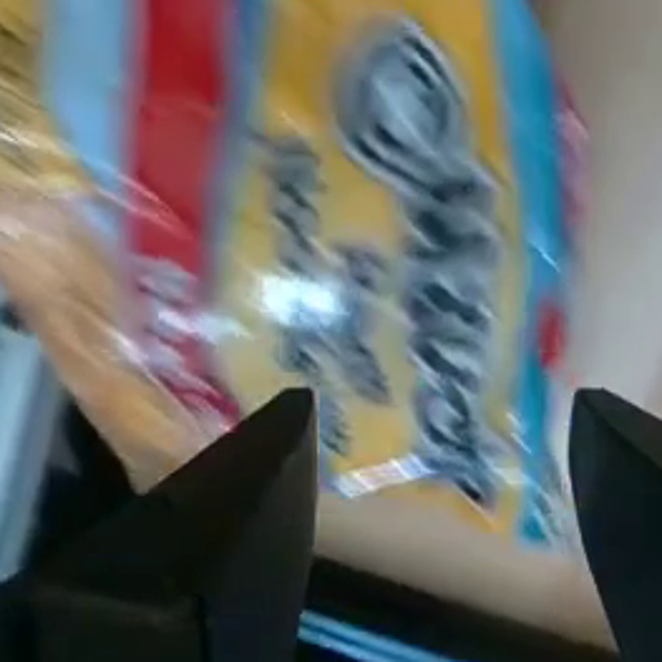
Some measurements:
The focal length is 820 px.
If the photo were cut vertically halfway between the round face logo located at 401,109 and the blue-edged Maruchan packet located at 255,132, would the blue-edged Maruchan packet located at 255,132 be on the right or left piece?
Left.
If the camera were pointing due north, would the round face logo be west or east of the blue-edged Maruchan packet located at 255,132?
East.
